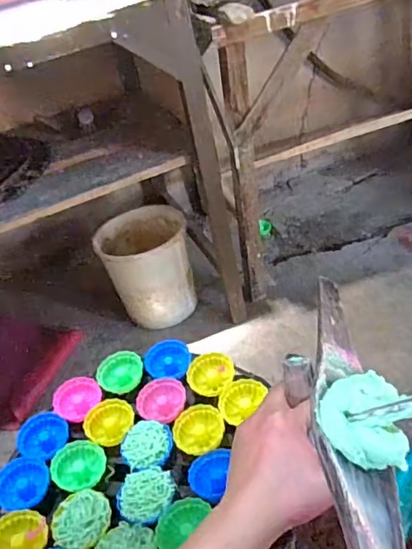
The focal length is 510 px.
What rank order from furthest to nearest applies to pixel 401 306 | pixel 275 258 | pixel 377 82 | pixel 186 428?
pixel 377 82 → pixel 275 258 → pixel 401 306 → pixel 186 428

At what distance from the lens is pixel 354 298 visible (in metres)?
1.294

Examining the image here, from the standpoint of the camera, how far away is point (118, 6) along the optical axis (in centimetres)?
81.7

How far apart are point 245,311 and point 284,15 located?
66.7cm

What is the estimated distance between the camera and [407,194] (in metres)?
1.627

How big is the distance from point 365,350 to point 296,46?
66.8 cm

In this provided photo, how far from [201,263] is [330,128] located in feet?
2.457

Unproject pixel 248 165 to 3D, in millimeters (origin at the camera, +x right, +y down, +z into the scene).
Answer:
(91, -236, 1100)

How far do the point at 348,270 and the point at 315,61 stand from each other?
68.2 cm

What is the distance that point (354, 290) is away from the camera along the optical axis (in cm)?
131.3

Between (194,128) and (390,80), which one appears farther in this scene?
(390,80)

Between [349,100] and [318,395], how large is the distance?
154.7 centimetres

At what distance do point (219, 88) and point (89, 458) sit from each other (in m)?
0.761

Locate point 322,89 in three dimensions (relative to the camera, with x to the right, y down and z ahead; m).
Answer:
(0.371, -0.590, 1.627)

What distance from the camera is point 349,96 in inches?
66.00

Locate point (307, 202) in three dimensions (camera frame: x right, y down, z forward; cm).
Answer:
(34.0, -24.1, 170.7)

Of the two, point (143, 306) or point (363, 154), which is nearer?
point (143, 306)

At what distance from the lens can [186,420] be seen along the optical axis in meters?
0.610

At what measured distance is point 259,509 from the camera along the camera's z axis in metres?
0.327

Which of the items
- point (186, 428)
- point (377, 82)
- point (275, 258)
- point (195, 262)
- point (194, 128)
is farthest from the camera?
point (377, 82)

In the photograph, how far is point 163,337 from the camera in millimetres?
1298

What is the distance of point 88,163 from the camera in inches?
43.04

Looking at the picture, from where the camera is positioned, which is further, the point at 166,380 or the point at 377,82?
the point at 377,82
